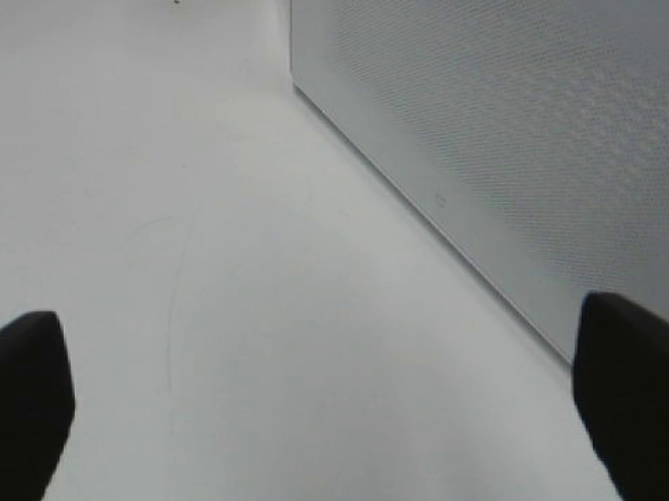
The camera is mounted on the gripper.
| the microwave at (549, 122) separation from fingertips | 245mm. |
